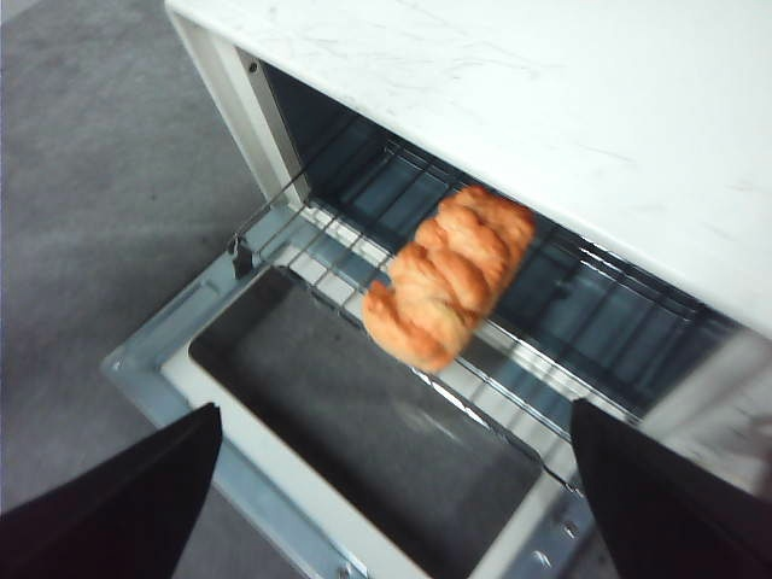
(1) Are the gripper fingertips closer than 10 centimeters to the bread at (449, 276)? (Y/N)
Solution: N
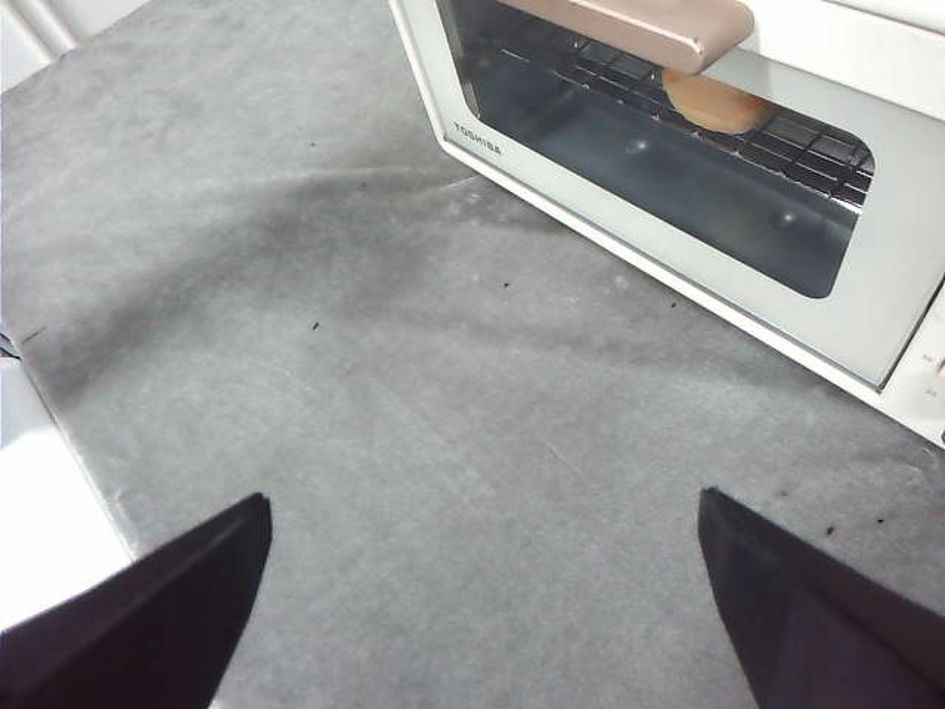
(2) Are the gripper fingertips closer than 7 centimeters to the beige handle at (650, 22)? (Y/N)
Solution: N
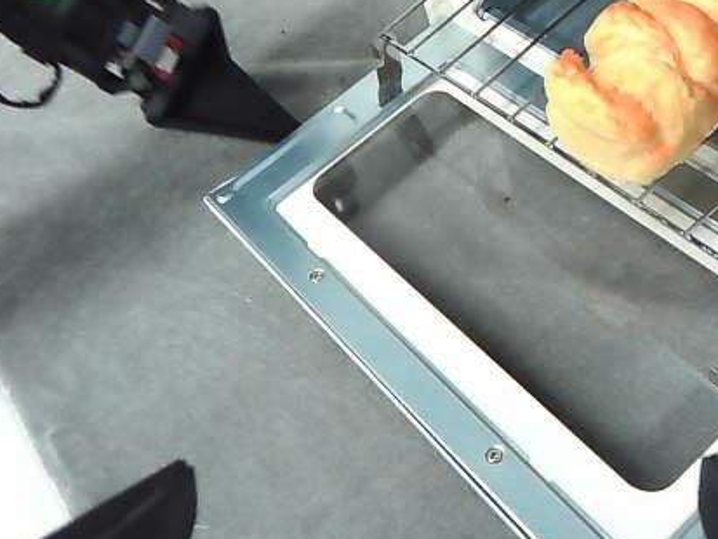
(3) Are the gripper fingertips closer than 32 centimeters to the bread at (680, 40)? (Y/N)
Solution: Y
